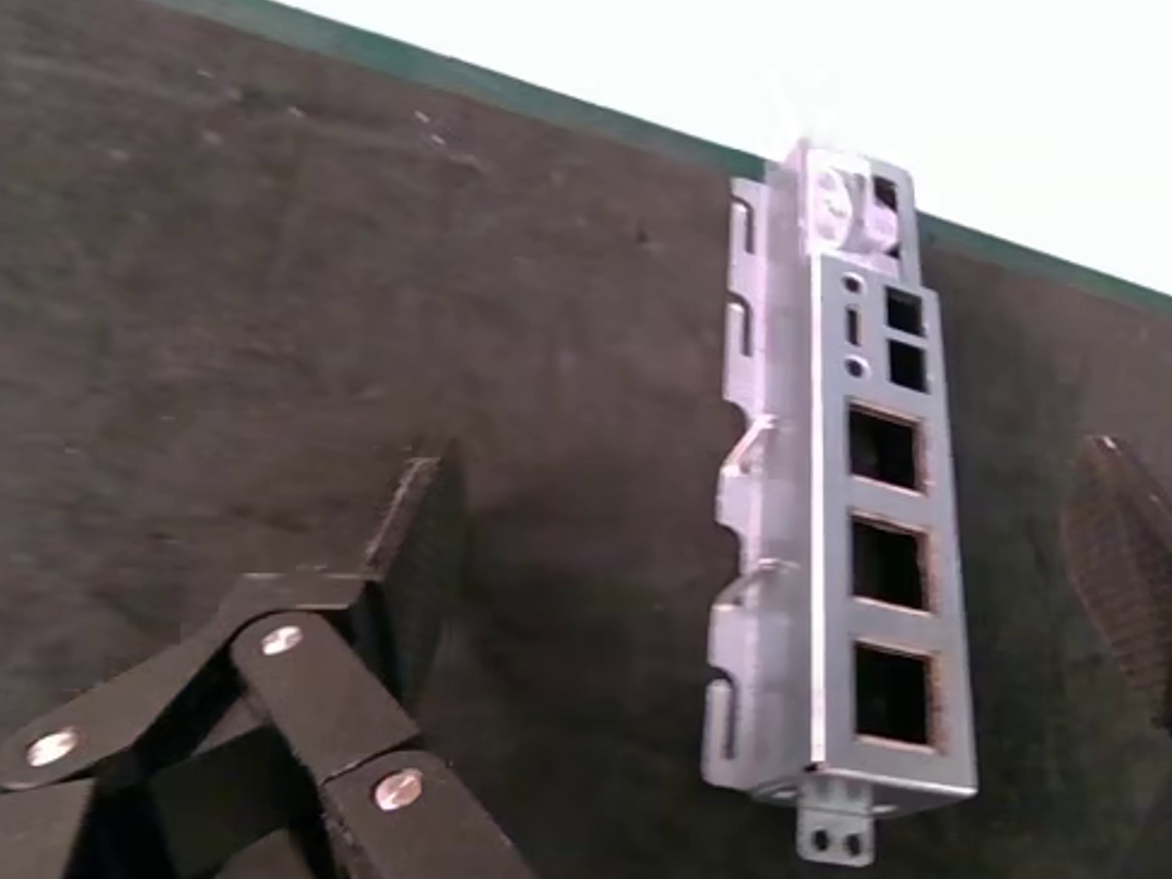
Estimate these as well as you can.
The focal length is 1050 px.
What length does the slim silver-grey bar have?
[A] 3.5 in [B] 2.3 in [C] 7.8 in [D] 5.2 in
D
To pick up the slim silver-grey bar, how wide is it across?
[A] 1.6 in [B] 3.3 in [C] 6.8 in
A
